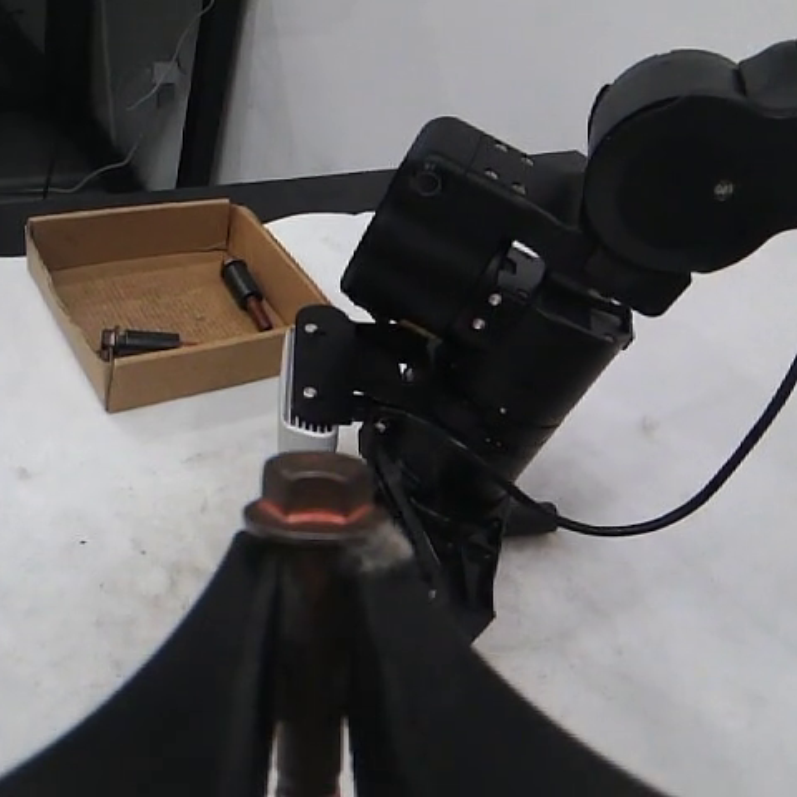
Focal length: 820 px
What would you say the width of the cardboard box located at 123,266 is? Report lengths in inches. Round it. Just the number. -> 7
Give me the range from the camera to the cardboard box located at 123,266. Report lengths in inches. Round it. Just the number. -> 23
